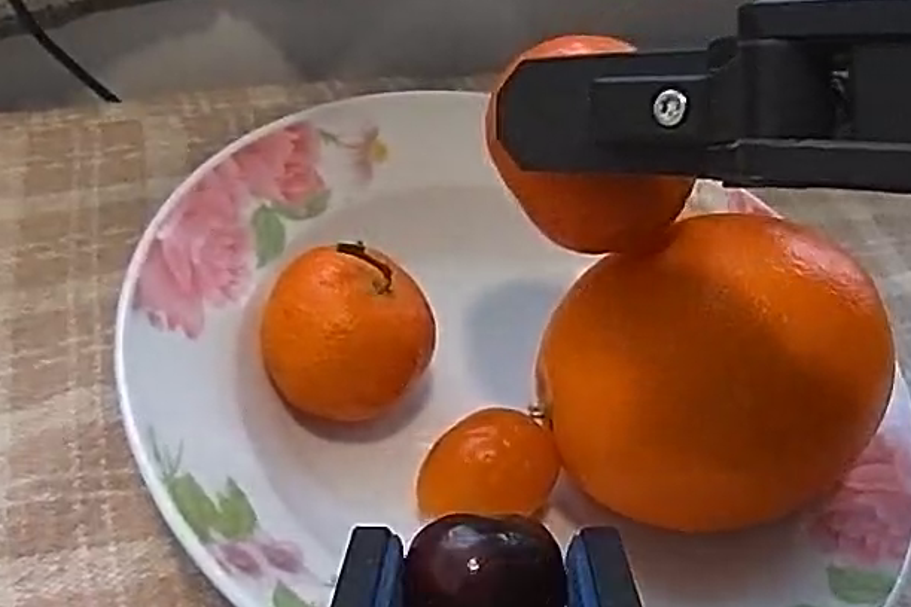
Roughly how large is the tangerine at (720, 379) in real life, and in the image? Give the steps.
True size ≈ 5.9 cm
Endpoints: (668, 238), (772, 518)
Size in the image = √((772 − 668)² + (518 − 238)²) = 299 px
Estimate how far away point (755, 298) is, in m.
0.166
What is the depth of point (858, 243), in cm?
30.9
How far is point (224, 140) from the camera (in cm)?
26.8
